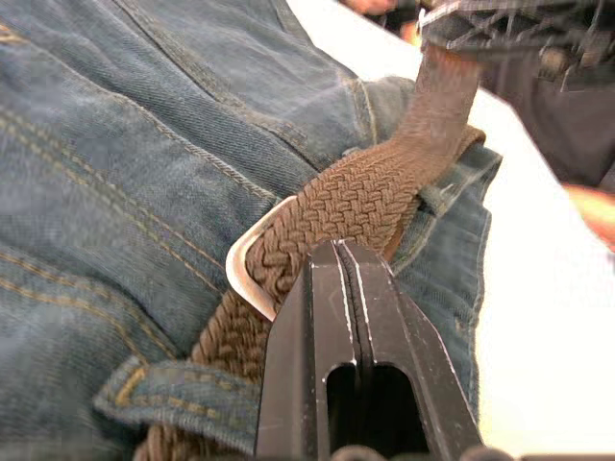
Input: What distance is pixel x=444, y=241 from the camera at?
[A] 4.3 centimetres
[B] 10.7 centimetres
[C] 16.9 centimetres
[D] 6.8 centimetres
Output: [C]
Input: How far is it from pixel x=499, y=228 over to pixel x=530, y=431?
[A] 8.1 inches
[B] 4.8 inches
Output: [B]
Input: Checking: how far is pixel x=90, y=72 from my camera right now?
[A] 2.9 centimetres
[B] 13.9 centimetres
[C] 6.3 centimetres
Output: [B]
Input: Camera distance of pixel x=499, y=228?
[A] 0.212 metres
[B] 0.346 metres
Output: [A]
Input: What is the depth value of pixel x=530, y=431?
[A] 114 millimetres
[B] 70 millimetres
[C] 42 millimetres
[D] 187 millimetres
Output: [A]
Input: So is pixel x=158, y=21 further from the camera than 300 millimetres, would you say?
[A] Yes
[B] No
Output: [B]
